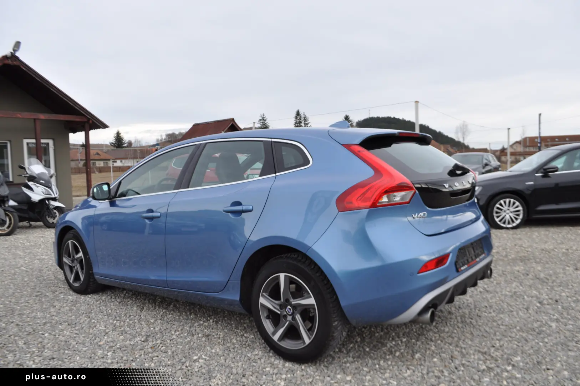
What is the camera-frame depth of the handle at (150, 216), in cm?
329.1
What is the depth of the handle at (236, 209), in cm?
275.0
